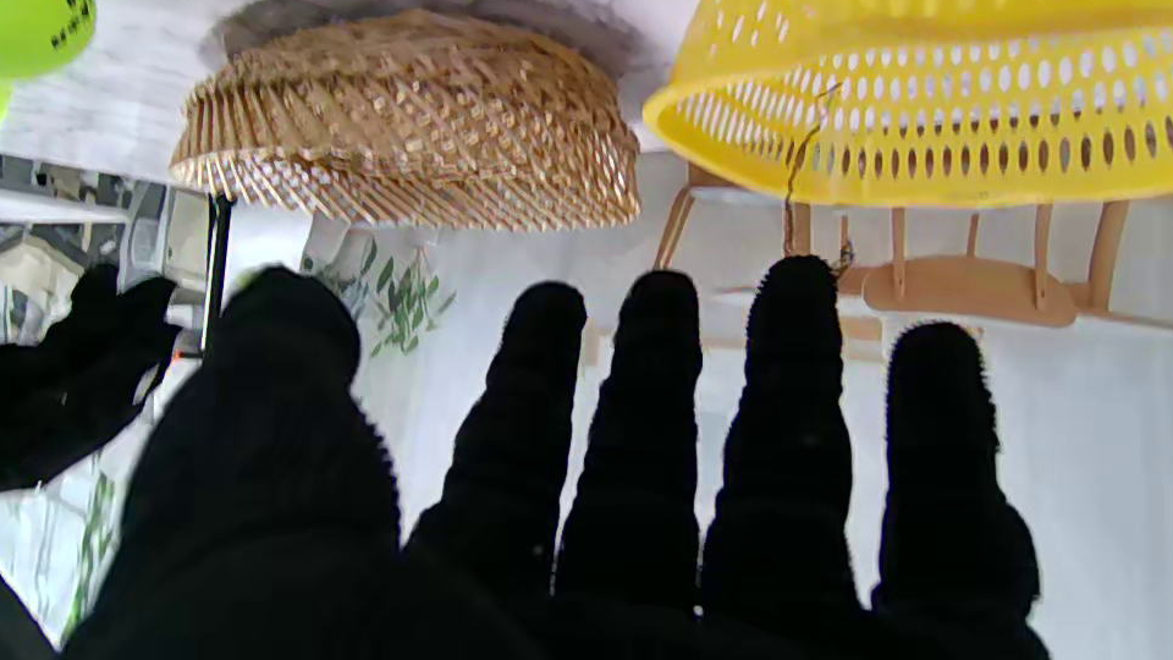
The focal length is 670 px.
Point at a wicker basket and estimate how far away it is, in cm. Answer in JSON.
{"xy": [420, 117], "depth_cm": 28.0}
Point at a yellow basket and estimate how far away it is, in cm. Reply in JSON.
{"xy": [991, 34], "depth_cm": 12.9}
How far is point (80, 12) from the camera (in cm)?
25.2
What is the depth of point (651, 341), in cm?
12.7
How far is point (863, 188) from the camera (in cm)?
28.4
